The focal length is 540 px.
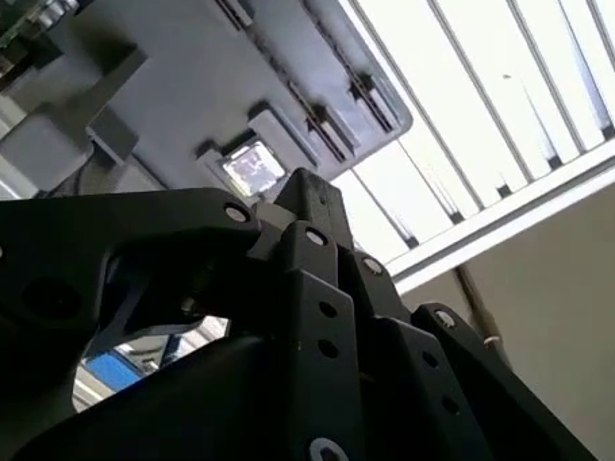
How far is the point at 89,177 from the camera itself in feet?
1.034

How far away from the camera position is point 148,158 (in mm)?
372

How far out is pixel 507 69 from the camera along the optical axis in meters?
0.353

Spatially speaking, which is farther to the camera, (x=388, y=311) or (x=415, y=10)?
(x=415, y=10)

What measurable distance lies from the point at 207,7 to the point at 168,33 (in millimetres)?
30

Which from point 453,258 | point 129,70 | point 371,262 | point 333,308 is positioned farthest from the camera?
point 453,258

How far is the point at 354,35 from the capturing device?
1.083 ft

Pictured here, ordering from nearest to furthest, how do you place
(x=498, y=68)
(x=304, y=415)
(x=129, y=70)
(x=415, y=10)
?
1. (x=304, y=415)
2. (x=129, y=70)
3. (x=415, y=10)
4. (x=498, y=68)

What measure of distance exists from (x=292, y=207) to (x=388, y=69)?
0.237 metres

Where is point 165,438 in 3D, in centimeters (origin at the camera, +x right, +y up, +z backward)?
(-1.7, -2.5, -6.4)

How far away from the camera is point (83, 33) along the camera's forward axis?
325 mm

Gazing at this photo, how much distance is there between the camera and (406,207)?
40.9 cm

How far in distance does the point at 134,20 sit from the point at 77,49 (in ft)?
0.140

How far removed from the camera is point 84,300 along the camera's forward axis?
7.2 centimetres

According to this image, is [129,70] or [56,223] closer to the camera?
[56,223]

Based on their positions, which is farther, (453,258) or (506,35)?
(453,258)

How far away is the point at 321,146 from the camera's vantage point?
364 millimetres

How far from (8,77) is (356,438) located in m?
0.301

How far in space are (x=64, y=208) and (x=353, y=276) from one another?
62mm

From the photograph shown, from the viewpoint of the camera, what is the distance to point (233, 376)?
7.9 centimetres

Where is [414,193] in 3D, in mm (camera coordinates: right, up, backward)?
(80, 27, -403)

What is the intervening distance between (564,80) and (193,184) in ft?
0.864

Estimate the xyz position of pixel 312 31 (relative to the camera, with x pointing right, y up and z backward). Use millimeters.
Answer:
(3, 123, -328)
